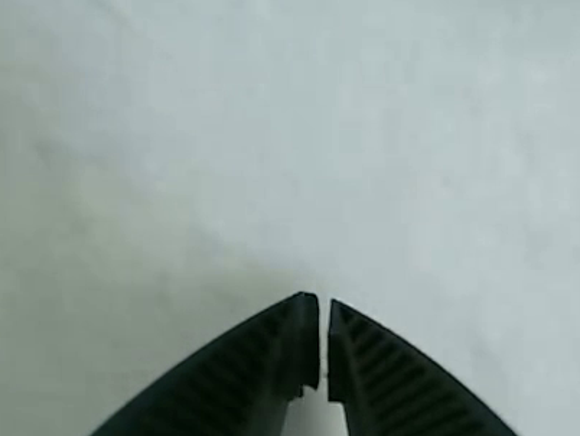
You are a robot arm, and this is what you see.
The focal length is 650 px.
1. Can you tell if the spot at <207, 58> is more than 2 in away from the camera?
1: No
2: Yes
2
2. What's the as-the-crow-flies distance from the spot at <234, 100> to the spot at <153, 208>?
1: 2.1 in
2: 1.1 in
2
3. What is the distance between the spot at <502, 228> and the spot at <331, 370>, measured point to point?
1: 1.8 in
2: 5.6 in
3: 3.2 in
1
